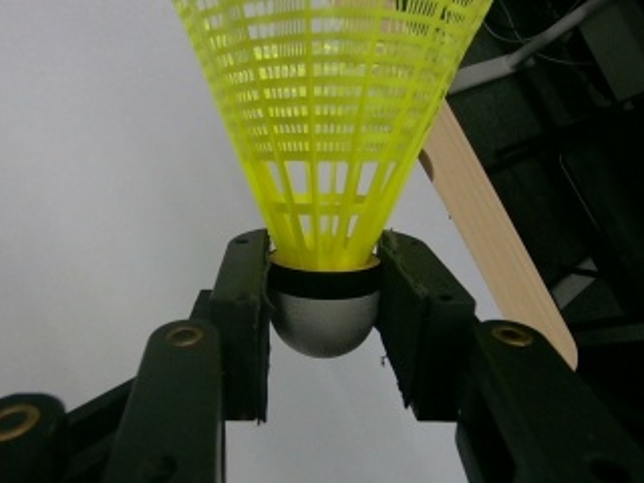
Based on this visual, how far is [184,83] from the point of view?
0.947ft

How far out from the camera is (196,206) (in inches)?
10.76

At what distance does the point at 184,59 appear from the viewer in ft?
0.961

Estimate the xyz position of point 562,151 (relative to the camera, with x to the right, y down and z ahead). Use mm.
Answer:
(477, -178, 908)

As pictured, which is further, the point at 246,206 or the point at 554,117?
the point at 554,117

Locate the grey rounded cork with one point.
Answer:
(325, 316)

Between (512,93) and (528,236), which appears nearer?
(528,236)

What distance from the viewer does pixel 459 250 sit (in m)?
0.371

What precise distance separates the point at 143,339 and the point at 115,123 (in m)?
0.132

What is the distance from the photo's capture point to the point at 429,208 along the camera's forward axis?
36.7 centimetres

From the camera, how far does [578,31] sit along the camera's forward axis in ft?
4.605

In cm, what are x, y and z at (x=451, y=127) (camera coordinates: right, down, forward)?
(12.5, -11.0, 43.4)

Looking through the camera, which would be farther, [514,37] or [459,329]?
[514,37]

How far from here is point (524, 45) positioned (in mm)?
1516

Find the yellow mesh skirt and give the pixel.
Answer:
(329, 121)

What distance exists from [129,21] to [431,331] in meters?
0.300

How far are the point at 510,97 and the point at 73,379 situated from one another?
1.655 metres

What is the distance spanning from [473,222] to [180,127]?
276mm

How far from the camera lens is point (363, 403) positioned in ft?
0.980
